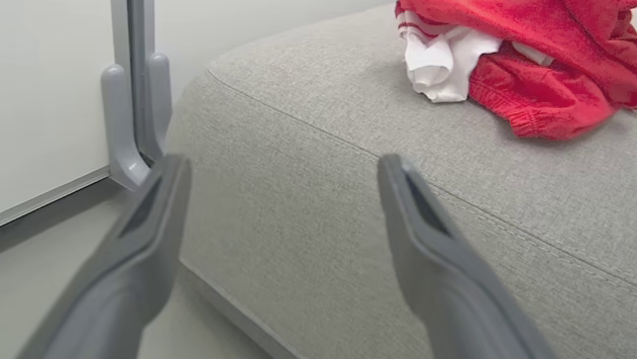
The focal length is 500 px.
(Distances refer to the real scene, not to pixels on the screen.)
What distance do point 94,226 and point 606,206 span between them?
0.68m

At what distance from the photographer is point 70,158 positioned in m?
0.69

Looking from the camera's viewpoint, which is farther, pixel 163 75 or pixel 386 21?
pixel 163 75

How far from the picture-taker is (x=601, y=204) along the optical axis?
32.2 cm

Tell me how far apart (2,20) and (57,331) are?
23.62 inches

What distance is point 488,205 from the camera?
0.33 metres

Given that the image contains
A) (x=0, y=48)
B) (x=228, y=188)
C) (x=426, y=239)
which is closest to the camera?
(x=426, y=239)

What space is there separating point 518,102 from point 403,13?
0.12 meters

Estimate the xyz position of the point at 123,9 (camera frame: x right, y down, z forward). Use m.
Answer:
(-0.270, -0.236, 0.656)

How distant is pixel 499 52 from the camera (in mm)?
384

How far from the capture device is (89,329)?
0.222 ft

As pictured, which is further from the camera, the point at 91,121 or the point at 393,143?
the point at 91,121

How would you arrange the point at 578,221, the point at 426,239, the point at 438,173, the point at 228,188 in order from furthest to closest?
the point at 228,188
the point at 438,173
the point at 578,221
the point at 426,239

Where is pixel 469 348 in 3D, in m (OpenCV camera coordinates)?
(0.019, 0.021, 0.065)

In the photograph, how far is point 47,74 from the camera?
0.60 m

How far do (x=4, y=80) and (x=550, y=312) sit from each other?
0.61 metres

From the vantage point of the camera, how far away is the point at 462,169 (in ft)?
1.15

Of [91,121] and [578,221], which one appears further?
[91,121]

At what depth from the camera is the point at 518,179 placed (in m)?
0.34

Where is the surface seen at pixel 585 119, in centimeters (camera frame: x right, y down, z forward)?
(18.9, -4.3, 35.0)

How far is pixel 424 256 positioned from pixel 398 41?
46.5 cm

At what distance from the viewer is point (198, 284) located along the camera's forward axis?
1.928ft

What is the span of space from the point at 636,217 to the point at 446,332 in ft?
1.00
